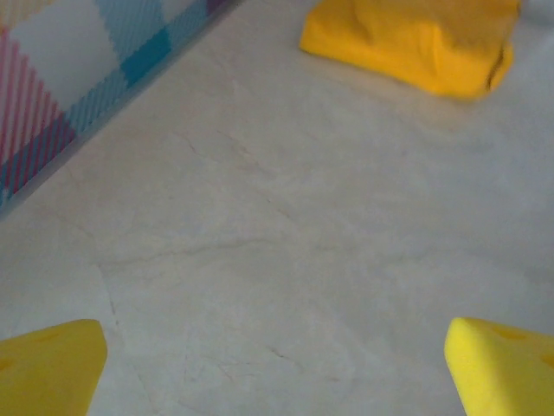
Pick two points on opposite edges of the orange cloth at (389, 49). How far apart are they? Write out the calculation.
Physical size ≈ 20.0 cm
Edges: (302, 49), (512, 49)
Size in the image = 512 − 302 = 210 px
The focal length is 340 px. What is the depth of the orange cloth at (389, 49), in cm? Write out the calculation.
Distance from the camera = focal length × physical size ÷ size in the image = 340 × 20.0 ÷ 210 = 32.4 cm
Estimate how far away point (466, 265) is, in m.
0.252
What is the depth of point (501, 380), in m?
0.072
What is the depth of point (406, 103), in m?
0.339
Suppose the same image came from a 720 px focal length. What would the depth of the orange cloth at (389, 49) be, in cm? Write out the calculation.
Distance from the camera = focal length × physical size ÷ size in the image = 720 × 20.0 ÷ 210 = 68.6 cm
